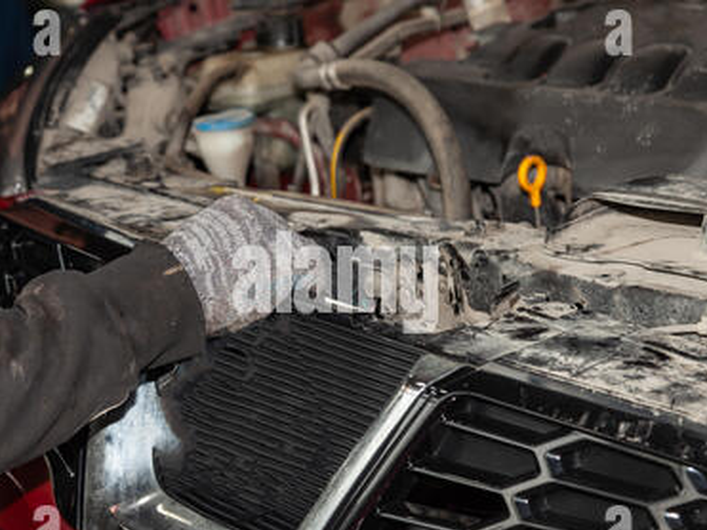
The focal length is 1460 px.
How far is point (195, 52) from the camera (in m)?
1.85
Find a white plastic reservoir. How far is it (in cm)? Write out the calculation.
Position in the image: (227, 143)
Endpoints: (222, 113), (231, 180)
Size in pixels = sqrt((231 - 222)**2 + (180 - 113)**2) = 68 px
Physical size ~ 8.0 cm
Distance = focal length * physical size / size in pixels = 1460 * 8.0 / 68 = 171.8 cm
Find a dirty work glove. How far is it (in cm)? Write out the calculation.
Position in the image: (223, 258)
Endpoints: (231, 330), (237, 197)
Size in pixels = sqrt((237 - 231)**2 + (330 - 197)**2) = 133 px
Physical size ~ 11.5 cm
Distance = focal length * physical size / size in pixels = 1460 * 11.5 / 133 = 126.2 cm
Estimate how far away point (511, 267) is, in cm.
124.3
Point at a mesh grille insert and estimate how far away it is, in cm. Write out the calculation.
Position in the image: (277, 420)
Endpoints: (180, 500), (376, 336)
Size in pixels = sqrt((376 - 180)**2 + (500 - 336)**2) = 256 px
Physical size ~ 21.6 cm
Distance = focal length * physical size / size in pixels = 1460 * 21.6 / 256 = 123.2 cm
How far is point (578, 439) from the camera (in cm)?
110.9
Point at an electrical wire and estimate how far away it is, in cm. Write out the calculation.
Position in the image: (309, 145)
Endpoints: (305, 103), (315, 195)
Size in pixels = sqrt((315 - 305)**2 + (195 - 103)**2) = 93 px
Physical size ~ 11.1 cm
Distance = focal length * physical size / size in pixels = 1460 * 11.1 / 93 = 174.3 cm
